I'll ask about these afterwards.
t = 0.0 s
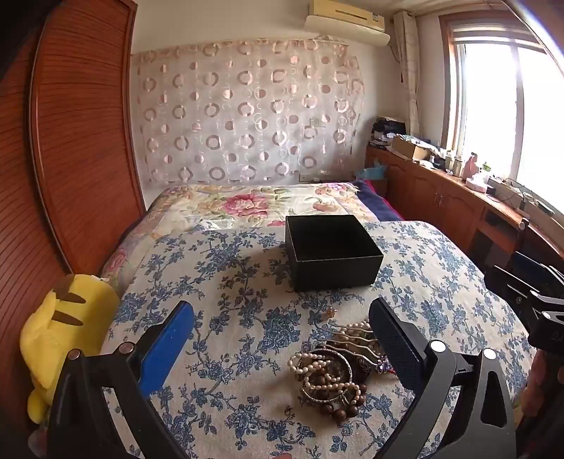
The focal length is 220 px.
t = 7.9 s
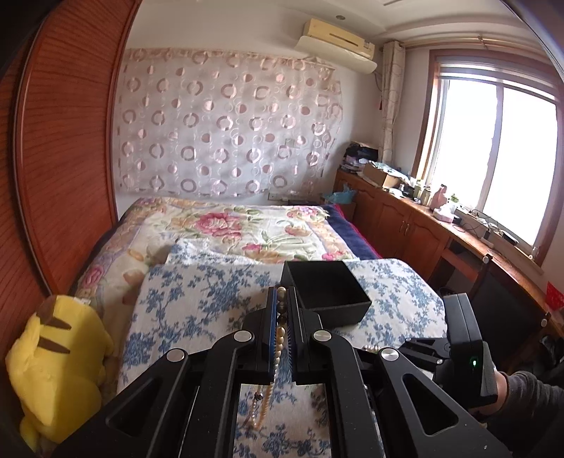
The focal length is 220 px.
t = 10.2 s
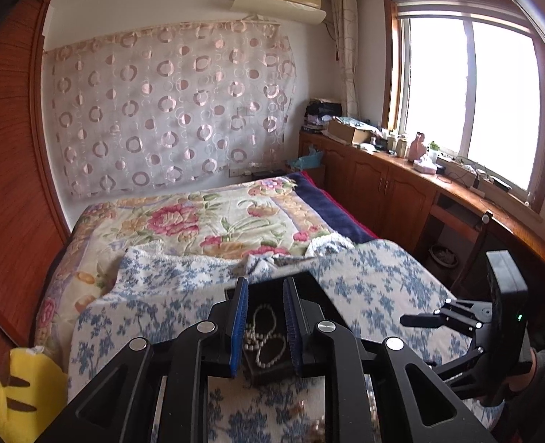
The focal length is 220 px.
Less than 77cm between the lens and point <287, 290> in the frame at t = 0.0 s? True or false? True.
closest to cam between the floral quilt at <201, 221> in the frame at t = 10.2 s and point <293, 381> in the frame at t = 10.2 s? point <293, 381> in the frame at t = 10.2 s
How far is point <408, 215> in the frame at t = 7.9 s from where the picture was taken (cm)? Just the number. 146.3
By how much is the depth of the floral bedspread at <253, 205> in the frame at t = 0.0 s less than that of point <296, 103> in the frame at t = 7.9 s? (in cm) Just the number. 59.7
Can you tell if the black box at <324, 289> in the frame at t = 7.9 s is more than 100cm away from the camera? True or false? False.
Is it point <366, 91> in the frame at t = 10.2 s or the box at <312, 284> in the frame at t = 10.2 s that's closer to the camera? box at <312, 284> in the frame at t = 10.2 s
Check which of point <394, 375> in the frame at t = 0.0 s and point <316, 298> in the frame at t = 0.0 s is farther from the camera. point <316, 298> in the frame at t = 0.0 s
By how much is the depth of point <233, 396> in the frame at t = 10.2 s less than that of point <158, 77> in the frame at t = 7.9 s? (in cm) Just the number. 110.8
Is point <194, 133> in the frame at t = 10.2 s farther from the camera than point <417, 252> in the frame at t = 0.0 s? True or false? True.
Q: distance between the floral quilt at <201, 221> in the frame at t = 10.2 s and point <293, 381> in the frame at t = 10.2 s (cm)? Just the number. 94.7
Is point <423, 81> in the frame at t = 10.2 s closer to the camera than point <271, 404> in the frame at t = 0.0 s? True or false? False.
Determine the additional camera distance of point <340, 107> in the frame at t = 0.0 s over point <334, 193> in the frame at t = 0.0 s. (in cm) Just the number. 43.2
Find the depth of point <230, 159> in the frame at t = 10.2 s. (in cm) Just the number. 204.9
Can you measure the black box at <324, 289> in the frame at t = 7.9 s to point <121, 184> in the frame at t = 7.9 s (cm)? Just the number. 221.6
